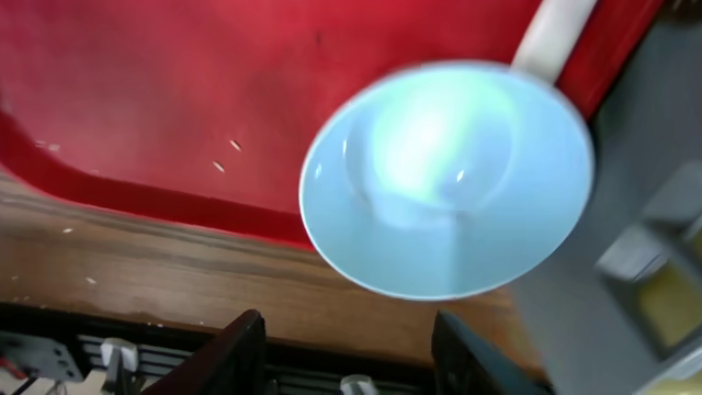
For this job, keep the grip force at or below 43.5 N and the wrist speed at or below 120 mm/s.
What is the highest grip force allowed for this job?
The highest grip force allowed is 43.5 N.
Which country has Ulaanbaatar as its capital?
Mongolia
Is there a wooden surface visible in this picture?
Yes, there is.
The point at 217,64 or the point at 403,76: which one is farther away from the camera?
The point at 217,64.
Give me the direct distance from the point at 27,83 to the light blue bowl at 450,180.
23 cm.
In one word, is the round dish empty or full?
Empty
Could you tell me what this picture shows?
A pale blue bowl sits partly over a red tray on a wooden surface, with dark gripper fingers at the bottom edge and a grey object on the right.
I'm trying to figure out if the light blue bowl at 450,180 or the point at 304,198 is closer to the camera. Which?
The point at 304,198.
